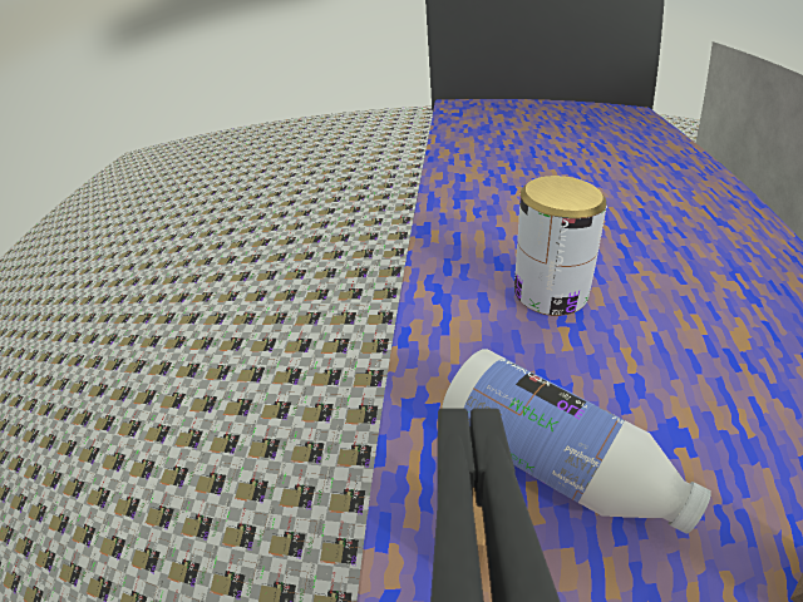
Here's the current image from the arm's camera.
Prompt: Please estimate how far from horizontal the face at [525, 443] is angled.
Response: Around 57°

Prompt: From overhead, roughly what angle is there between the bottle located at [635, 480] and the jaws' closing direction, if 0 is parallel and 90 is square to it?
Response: Around 39°

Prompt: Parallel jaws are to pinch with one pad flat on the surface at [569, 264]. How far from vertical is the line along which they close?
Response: Around 90°

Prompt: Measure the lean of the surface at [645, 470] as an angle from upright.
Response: Around 61°

